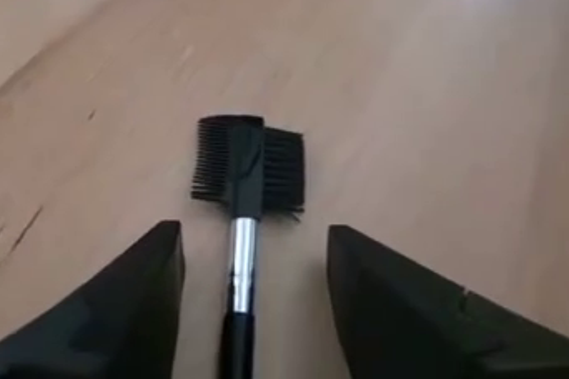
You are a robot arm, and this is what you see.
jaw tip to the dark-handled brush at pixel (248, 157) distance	2 centimetres
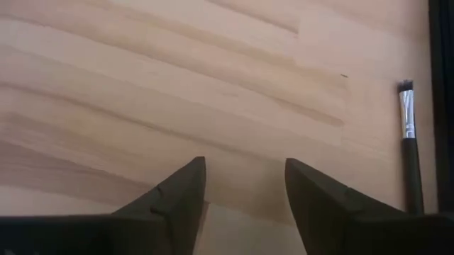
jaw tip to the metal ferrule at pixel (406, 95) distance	11 centimetres
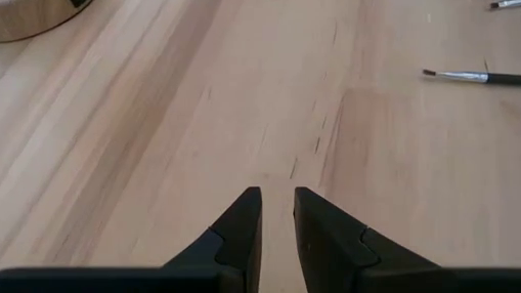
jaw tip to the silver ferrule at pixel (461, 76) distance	18 centimetres
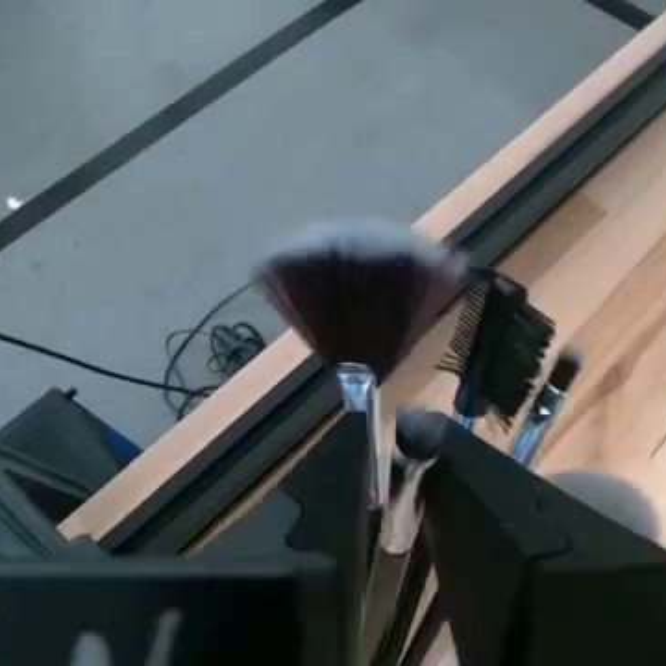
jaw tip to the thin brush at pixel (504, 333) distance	3 centimetres
